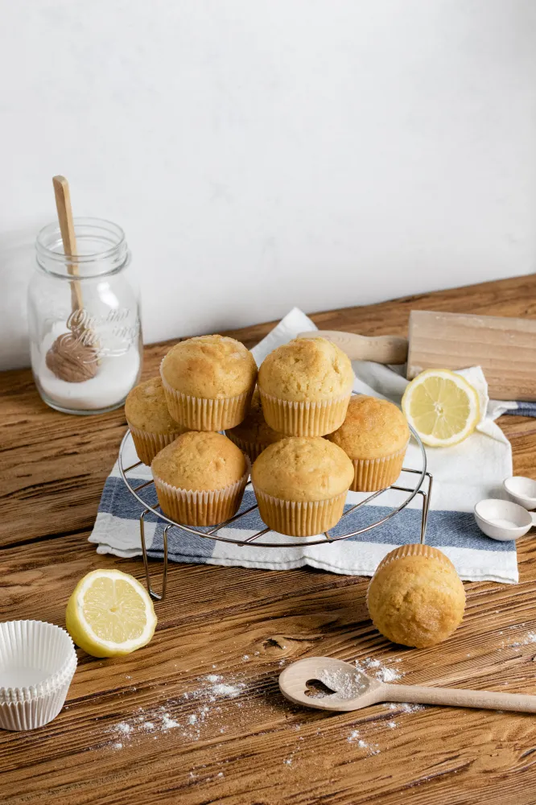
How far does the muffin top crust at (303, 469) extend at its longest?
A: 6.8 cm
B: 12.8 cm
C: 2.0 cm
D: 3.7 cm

A

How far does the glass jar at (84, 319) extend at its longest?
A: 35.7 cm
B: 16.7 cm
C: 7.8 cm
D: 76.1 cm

B

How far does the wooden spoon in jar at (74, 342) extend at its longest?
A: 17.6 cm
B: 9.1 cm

A

